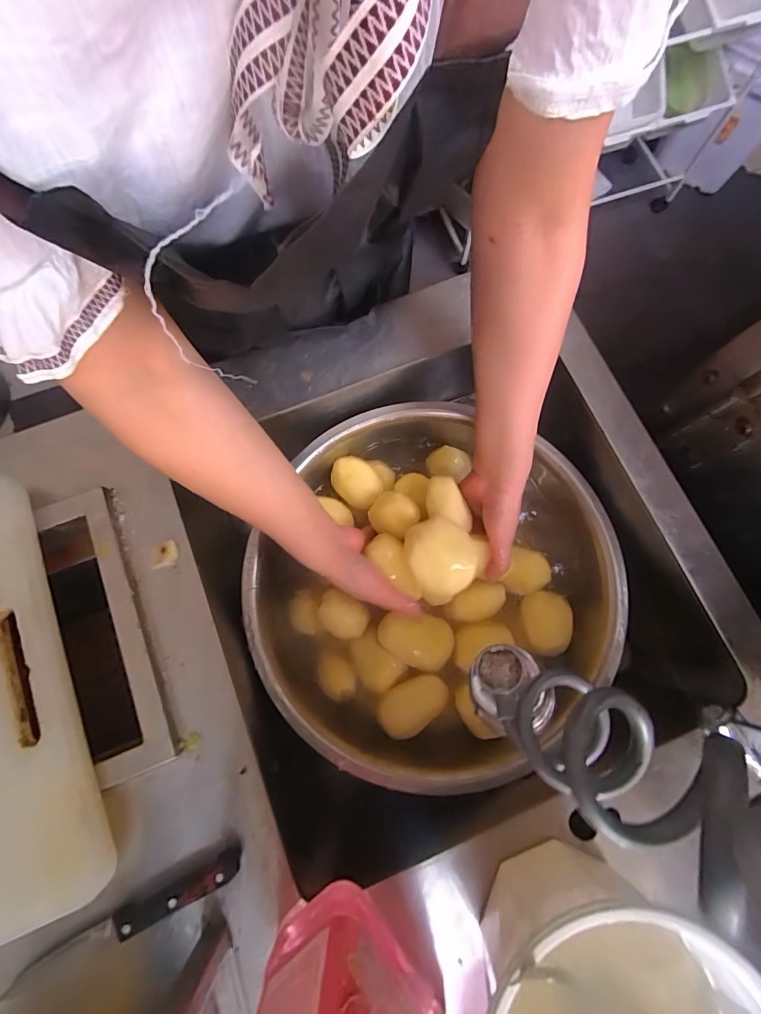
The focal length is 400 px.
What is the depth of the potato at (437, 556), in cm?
41.0
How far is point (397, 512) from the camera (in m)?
0.43
